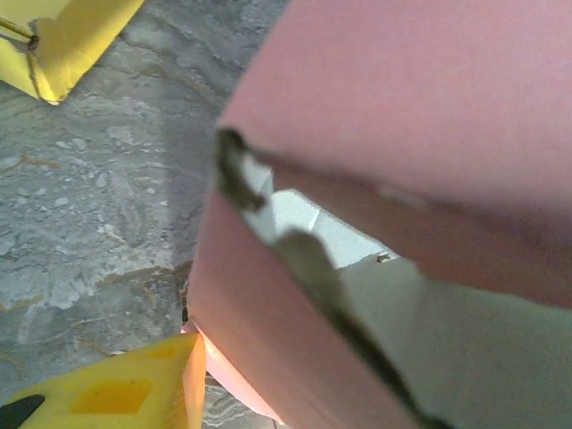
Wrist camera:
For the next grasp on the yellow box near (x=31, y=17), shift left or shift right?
Left.
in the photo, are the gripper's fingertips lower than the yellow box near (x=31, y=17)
Yes.
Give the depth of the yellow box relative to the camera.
About 5.0 inches.
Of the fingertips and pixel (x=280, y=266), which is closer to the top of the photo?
Pixel (x=280, y=266).
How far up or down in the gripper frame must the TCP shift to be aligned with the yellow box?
Up 2.7 inches.
